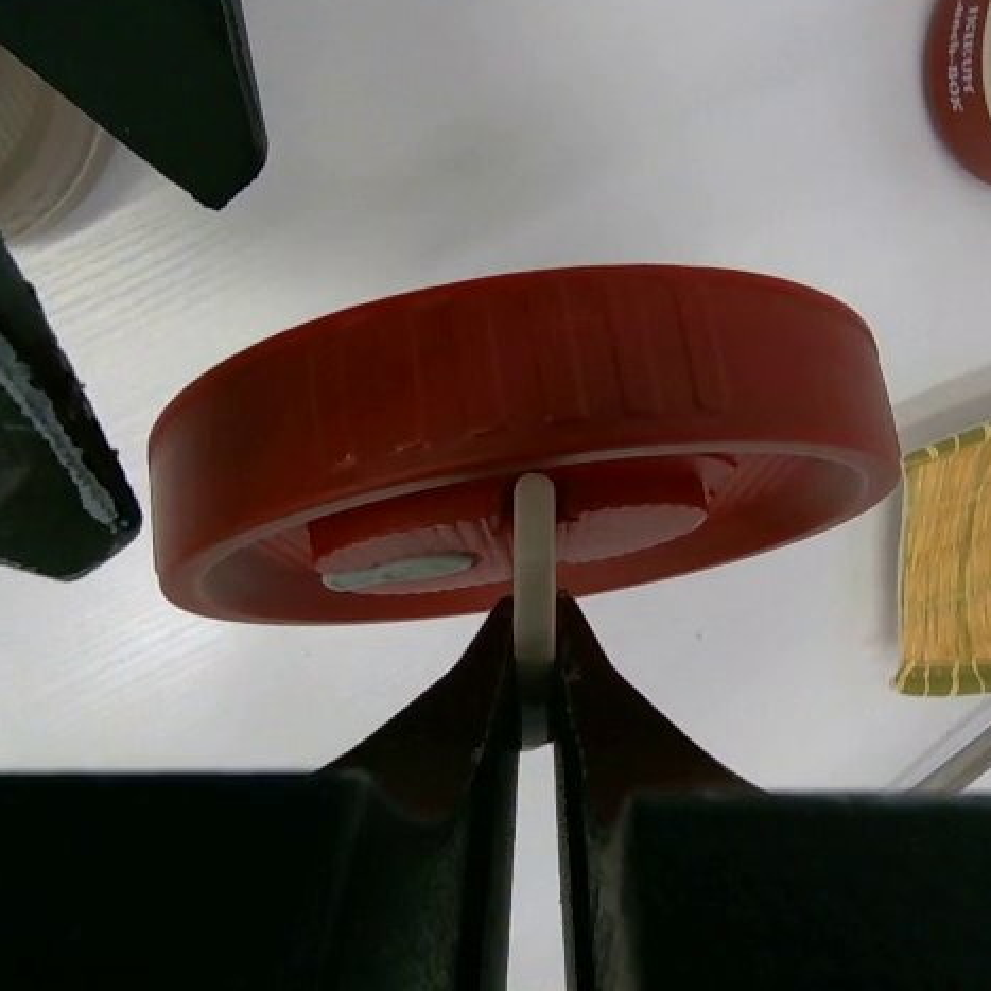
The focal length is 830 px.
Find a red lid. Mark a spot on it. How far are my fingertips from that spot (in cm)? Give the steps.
Where the fingertips would meet: at (534, 602), depth ≈ 14.9 cm
Red lid: at (699, 408), depth ≈ 8.7 cm
Ahead = object depth - fingertip depth = 8.7 - 14.9 = -6.2 cm
Right of the fingertips ≈ 1.9 cm
Down from the fingertips ≈ -2.8 cm
Straight-line distance = √(ahead² + right² + down²) = √((-6.2)² + 1.9² + (-2.8)²) = 7.1 cm
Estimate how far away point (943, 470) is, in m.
0.38
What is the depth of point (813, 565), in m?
0.41
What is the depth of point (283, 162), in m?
0.29
